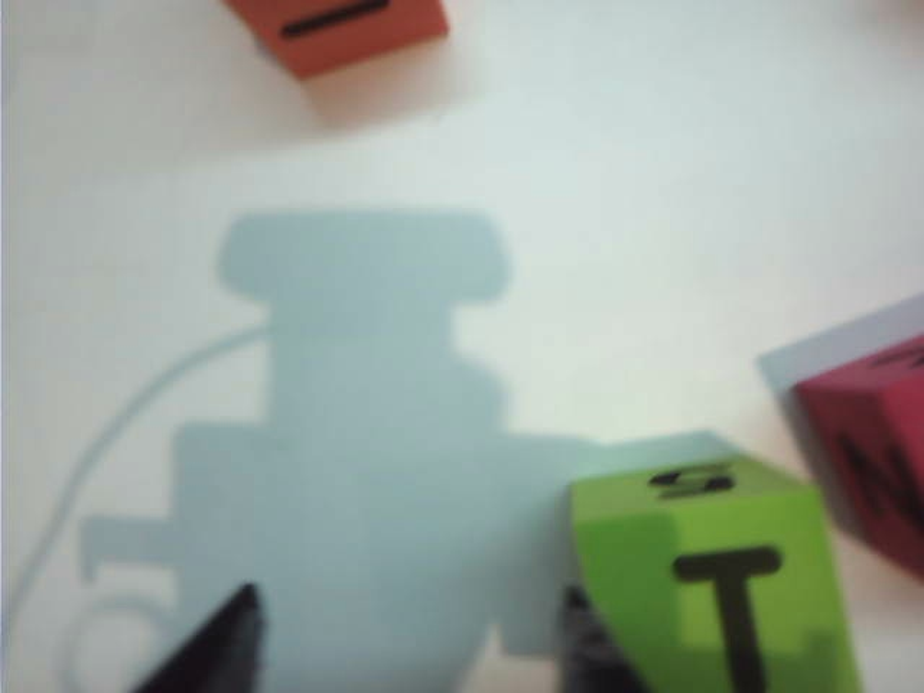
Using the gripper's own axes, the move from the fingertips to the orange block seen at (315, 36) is 36 millimetres to the left, 66 millimetres up and 136 millimetres forward.
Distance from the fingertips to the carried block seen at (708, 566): 68 millimetres.
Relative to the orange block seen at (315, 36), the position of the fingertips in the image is lower.
